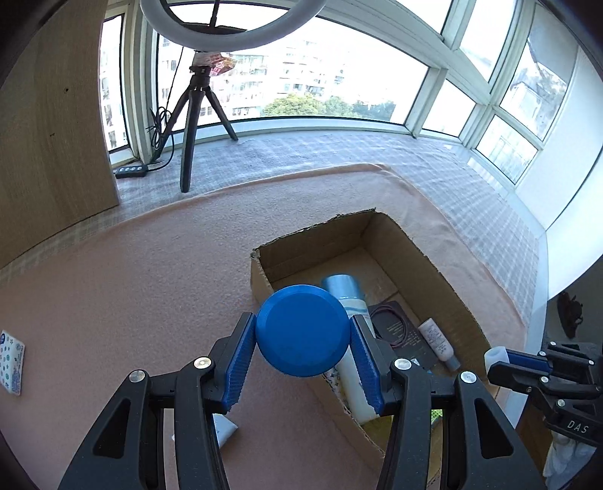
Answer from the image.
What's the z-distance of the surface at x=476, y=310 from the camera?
Approximately 29.0 centimetres.
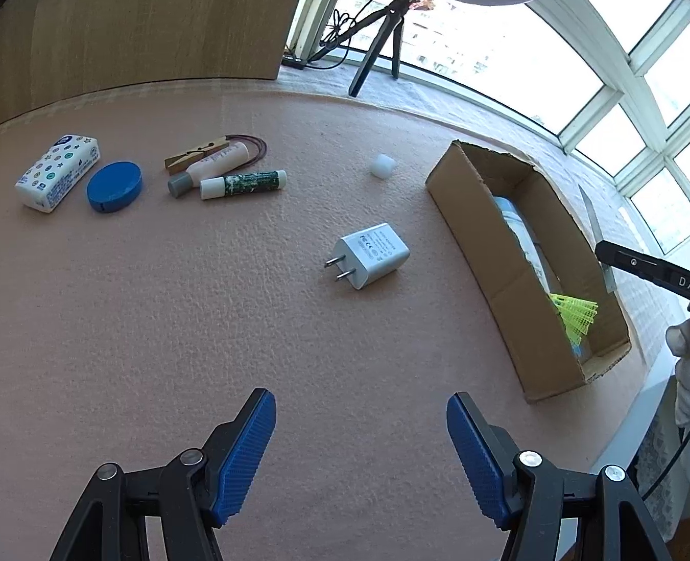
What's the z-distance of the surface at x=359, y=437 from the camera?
Approximately 17.0 centimetres.
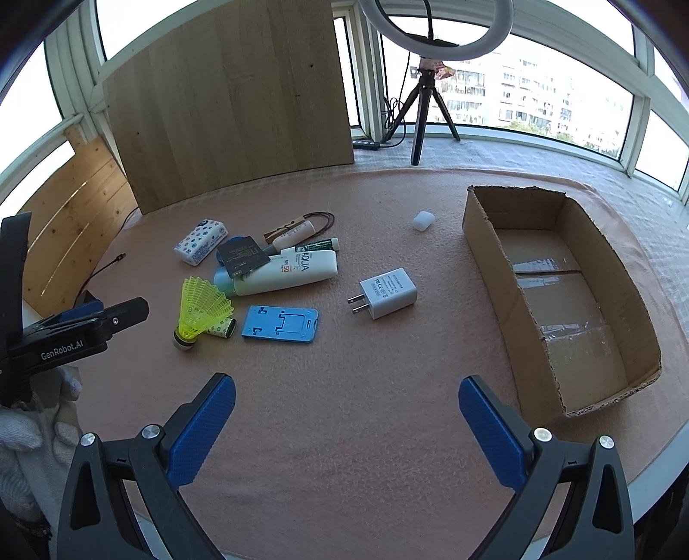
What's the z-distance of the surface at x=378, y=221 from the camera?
Approximately 34.0 centimetres.
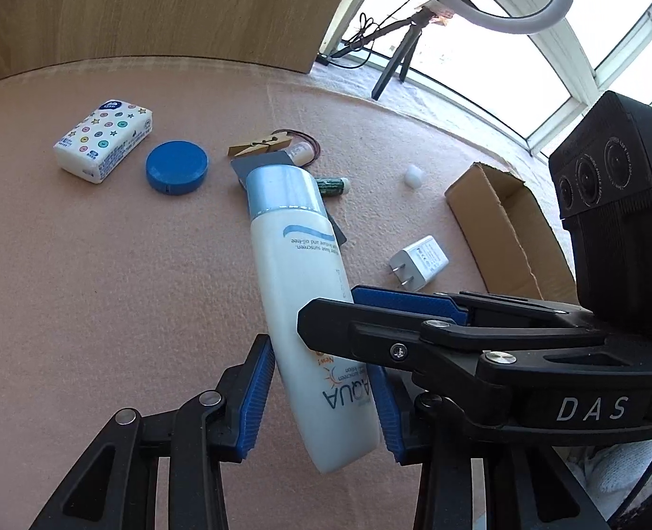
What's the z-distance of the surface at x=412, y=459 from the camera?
Approximately 6.1 centimetres.
